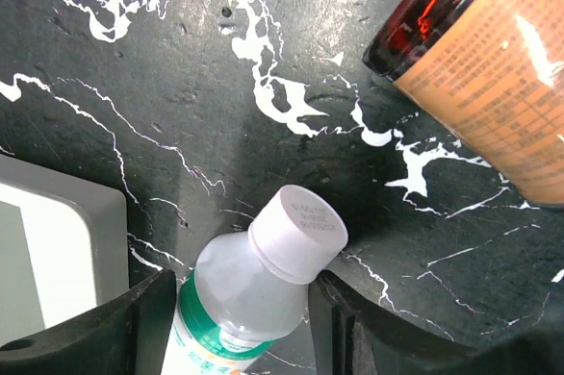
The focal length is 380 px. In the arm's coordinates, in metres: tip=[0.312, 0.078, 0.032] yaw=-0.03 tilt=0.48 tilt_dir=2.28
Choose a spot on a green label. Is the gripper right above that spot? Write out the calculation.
Green label: pixel (205, 331)
Where the gripper would land: (241, 276)
Gap right in the image: about -0.003 m
Gap up in the image: about -0.006 m
Image right, in the arm's axes = (cos(yaw), sin(yaw)) = (cos(-0.03), sin(-0.03)) = (1.000, -0.030)
Image up, in the arm's axes = (-sin(yaw), cos(yaw)) = (0.030, 1.000)
Move = gap right * image right + gap up * image up = -0.003 * (1.000, -0.030) + (-0.006) * (0.030, 1.000) = (-0.003, -0.006) m
Target = tip + move = (0.312, 0.078) + (-0.003, -0.006) = (0.309, 0.072) m
Length of the move = sqrt((-0.003)^2 + (-0.006)^2) = 0.007 m
Lined up (within 0.02 m)? 0.007 < 0.02, so yes
